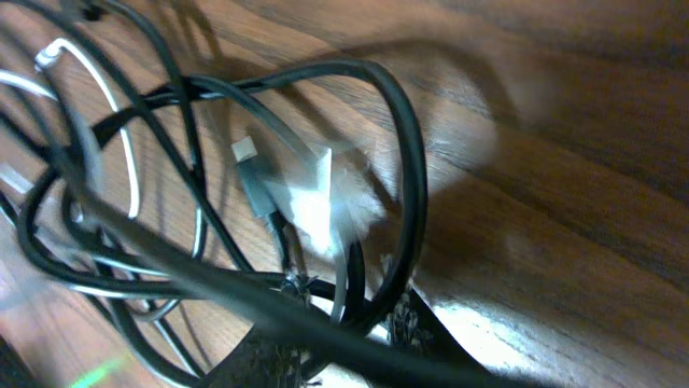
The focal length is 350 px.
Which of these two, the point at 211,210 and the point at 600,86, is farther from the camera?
the point at 211,210

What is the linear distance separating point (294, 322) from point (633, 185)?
78 millimetres

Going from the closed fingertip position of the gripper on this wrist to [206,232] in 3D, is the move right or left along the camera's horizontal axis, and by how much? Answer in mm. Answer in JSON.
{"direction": "left", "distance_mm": 55}

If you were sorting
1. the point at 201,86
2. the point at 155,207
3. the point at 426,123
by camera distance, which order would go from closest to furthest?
the point at 426,123 < the point at 201,86 < the point at 155,207

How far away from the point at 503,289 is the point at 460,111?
48mm

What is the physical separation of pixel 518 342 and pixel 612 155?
0.052 meters

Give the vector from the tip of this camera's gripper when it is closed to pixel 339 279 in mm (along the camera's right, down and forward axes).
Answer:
(0, -8, 12)

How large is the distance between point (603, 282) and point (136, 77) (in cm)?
18.3

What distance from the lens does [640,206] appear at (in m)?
0.072

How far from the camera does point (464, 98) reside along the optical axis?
3.36 inches

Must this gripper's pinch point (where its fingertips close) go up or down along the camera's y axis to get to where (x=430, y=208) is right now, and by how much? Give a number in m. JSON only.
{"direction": "up", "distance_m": 0.030}

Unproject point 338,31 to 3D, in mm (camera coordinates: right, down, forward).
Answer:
(-1, -45, 99)

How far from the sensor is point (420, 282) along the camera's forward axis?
0.104 meters

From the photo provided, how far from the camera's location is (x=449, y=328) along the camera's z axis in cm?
10.2

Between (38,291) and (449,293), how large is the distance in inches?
14.61

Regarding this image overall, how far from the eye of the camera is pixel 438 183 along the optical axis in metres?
0.094

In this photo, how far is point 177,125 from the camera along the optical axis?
0.476 feet

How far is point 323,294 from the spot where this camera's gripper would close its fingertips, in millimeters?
21

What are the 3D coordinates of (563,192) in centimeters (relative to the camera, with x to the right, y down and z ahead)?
(5.1, 0.0, 7.9)

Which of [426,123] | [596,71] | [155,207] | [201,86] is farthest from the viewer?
[155,207]

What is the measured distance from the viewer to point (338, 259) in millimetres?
107

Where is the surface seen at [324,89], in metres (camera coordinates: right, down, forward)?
(-0.005, -0.031, 0.105)

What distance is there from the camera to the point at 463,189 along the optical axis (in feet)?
0.298

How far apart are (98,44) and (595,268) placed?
0.691ft

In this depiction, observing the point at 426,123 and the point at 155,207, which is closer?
the point at 426,123

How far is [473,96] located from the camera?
0.084 meters
